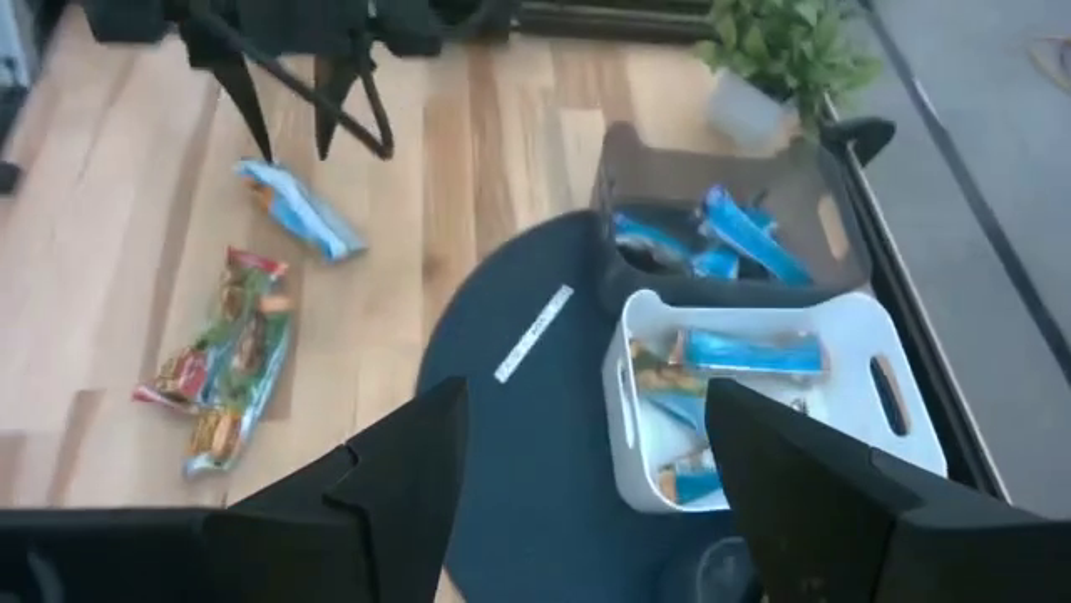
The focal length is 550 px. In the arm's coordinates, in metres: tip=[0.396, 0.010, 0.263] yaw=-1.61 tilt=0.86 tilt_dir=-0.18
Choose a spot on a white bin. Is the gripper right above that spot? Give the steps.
White bin: pixel (871, 327)
Going straight down, the gripper lands at: (484, 531)
Error right in the picture ≈ 0.261 m
Error up in the picture ≈ 0.131 m
Picture right, in the arm's axes = (cos(yaw), sin(yaw)) = (cos(-1.61), sin(-1.61)) = (-0.039, -0.999)
Picture up, in the arm's axes = (-sin(yaw), cos(yaw)) = (0.999, -0.039)
Move = error right · picture right + error up · picture up = 0.261 · (-0.039, -0.999) + 0.131 · (0.999, -0.039) = (0.121, -0.266) m
New position = tip + move = (0.396, 0.010) + (0.121, -0.266) = (0.517, -0.256) m
Distance to move = √(0.121² + (-0.266)²) = 0.292 m
Lined up (within 0.02 m)? 0.292 ≥ 0.02, so no
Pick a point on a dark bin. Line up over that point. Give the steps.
Dark bin: pixel (646, 170)
Going straight down, the gripper lands at: (484, 531)
Error right in the picture ≈ 0.121 m
Error up in the picture ≈ 0.285 m
Picture right, in the arm's axes = (cos(yaw), sin(yaw)) = (cos(-1.61), sin(-1.61)) = (-0.039, -0.999)
Picture up, in the arm's axes = (-sin(yaw), cos(yaw)) = (0.999, -0.039)
Move = error right · picture right + error up · picture up = 0.121 · (-0.039, -0.999) + 0.285 · (0.999, -0.039) = (0.280, -0.132) m
New position = tip + move = (0.396, 0.010) + (0.280, -0.132) = (0.676, -0.122) m
Distance to move = √(0.280² + (-0.132)²) = 0.310 m
Lined up already (within 0.02 m)? 0.310 ≥ 0.02, so no
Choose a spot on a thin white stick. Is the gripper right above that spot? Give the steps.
Thin white stick: pixel (532, 332)
Going straight down, the gripper lands at: (484, 531)
Error right in the picture ≈ 0.029 m
Error up in the picture ≈ 0.142 m
Picture right, in the arm's axes = (cos(yaw), sin(yaw)) = (cos(-1.61), sin(-1.61)) = (-0.039, -0.999)
Picture up, in the arm's axes = (-sin(yaw), cos(yaw)) = (0.999, -0.039)
Move = error right · picture right + error up · picture up = 0.029 · (-0.039, -0.999) + 0.142 · (0.999, -0.039) = (0.141, -0.035) m
New position = tip + move = (0.396, 0.010) + (0.141, -0.035) = (0.537, -0.025) m
Distance to move = √(0.141² + (-0.035)²) = 0.145 m
Lined up (within 0.02 m)? 0.145 ≥ 0.02, so no
